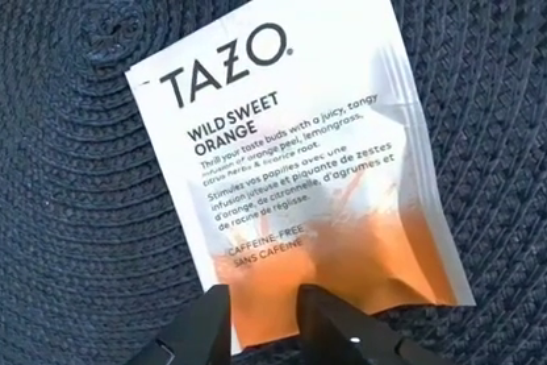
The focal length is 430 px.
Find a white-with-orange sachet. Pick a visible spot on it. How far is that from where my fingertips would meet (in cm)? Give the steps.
Where the fingertips would meet: pixel (274, 310), depth ~ 10.9 cm
White-with-orange sachet: pixel (296, 166), depth ~ 10.9 cm
Forward = object depth - fingertip depth = 10.9 - 10.9 = 0.0 cm
Right of the fingertips ~ 0.6 cm
Down from the fingertips ~ -3.6 cm
Total distance = sqrt(forward**2 + right**2 + down**2) = sqrt(0.0**2 + 0.6**2 + (-3.6)**2) = 3.6 cm
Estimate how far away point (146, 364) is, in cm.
6.6
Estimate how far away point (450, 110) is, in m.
0.103
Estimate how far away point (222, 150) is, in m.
0.117
